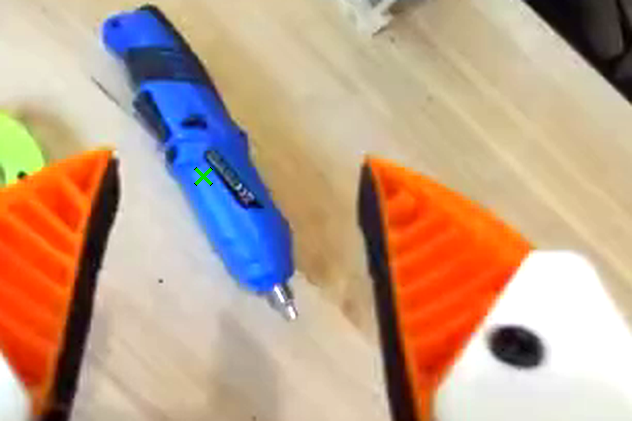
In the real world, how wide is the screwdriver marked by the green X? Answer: 5.1 cm.
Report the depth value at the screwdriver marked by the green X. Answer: 46.9 cm.
